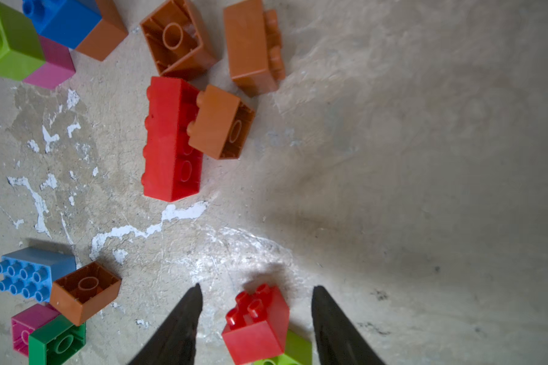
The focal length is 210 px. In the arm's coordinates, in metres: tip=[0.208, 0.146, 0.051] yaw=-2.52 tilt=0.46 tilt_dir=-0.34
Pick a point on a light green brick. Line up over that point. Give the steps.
Light green brick: at (297, 347)
Spot straight below the gripper: (273, 256)
Gap right in the picture ≈ 0.019 m
Gap up in the picture ≈ -0.051 m
Picture right, in the arm's axes = (cos(yaw), sin(yaw)) = (cos(-2.52), sin(-2.52)) = (-0.813, -0.582)
Picture up, in the arm's axes = (-sin(yaw), cos(yaw)) = (0.582, -0.813)
Move = gap right * picture right + gap up * picture up = 0.019 * (-0.813, -0.582) + (-0.051) * (0.582, -0.813) = (-0.045, 0.030) m
New position = tip + move = (0.208, 0.146) + (-0.045, 0.030) = (0.163, 0.176) m
Length of the move = sqrt((-0.045)^2 + 0.030^2) = 0.054 m
Already lined up (within 0.02 m)? 0.054 >= 0.02, so no
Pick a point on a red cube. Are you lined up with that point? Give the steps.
Red cube: at (256, 325)
Spot straight below the gripper: (273, 256)
Gap right in the picture ≈ -0.003 m
Gap up in the picture ≈ -0.025 m
Picture right, in the arm's axes = (cos(yaw), sin(yaw)) = (cos(-2.52), sin(-2.52)) = (-0.813, -0.582)
Picture up, in the arm's axes = (-sin(yaw), cos(yaw)) = (0.582, -0.813)
Move = gap right * picture right + gap up * picture up = -0.003 * (-0.813, -0.582) + (-0.025) * (0.582, -0.813) = (-0.012, 0.022) m
New position = tip + move = (0.208, 0.146) + (-0.012, 0.022) = (0.196, 0.168) m
Length of the move = sqrt((-0.012)^2 + 0.022^2) = 0.025 m
Lined up (within 0.02 m)? 0.025 >= 0.02, so no
